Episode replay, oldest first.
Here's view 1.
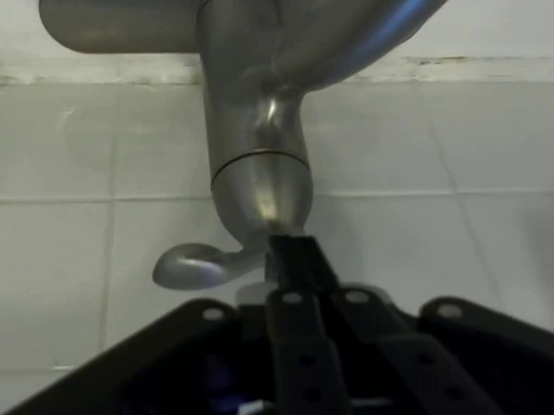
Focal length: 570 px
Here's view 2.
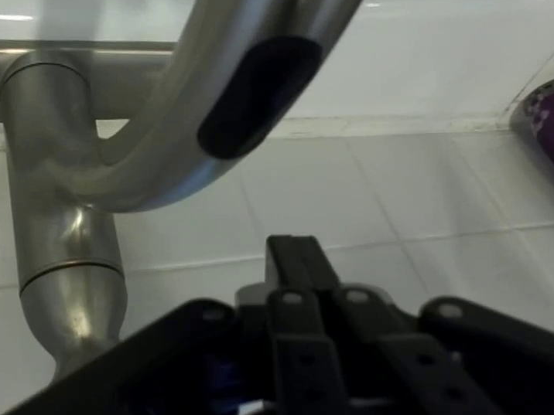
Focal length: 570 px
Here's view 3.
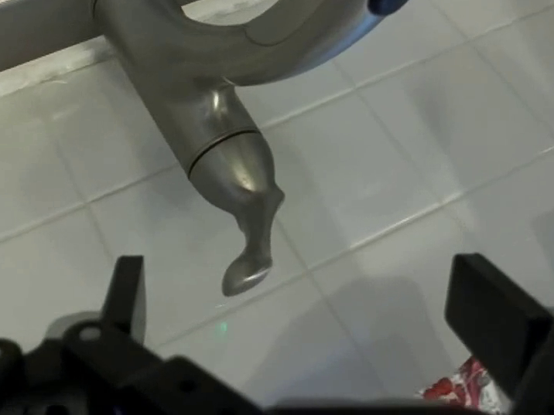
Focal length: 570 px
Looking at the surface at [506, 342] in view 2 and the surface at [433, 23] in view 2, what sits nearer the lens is the surface at [506, 342] in view 2.
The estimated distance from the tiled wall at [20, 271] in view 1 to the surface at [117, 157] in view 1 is 10.2 cm.
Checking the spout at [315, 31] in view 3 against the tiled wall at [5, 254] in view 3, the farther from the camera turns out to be the tiled wall.
